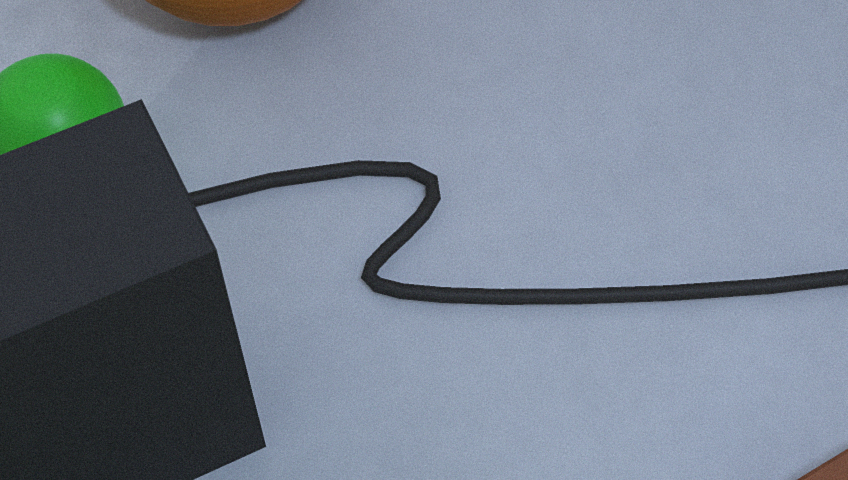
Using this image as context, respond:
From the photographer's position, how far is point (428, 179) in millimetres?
444

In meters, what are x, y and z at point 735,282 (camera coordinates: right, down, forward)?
(0.082, 0.011, 0.425)

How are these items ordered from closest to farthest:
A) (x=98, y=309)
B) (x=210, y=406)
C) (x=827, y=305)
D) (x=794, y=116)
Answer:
(x=98, y=309) → (x=210, y=406) → (x=827, y=305) → (x=794, y=116)

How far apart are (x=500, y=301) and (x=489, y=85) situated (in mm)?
72

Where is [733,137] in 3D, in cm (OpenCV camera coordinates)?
(8.7, -2.9, 45.4)

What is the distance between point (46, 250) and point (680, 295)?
17.6 centimetres

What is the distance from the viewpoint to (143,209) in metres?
0.327

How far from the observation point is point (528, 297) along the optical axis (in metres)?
0.424

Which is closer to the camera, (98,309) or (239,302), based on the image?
(98,309)

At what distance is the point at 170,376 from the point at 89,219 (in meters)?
0.047

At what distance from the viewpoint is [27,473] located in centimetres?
36.1

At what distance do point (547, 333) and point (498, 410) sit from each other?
26mm

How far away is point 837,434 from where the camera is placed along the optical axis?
0.407 meters

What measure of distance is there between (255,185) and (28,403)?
0.123m

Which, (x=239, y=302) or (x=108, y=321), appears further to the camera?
(x=239, y=302)

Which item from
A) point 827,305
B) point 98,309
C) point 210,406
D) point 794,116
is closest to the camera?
point 98,309

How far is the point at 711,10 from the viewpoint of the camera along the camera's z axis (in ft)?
1.565

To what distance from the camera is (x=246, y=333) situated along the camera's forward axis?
42.5cm

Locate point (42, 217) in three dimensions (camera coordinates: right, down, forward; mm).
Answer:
(-77, -5, 326)

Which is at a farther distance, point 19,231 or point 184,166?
point 184,166

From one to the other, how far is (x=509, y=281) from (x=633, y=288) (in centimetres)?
3.3

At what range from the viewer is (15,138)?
16.39 inches

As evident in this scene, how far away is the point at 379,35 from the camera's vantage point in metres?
0.474
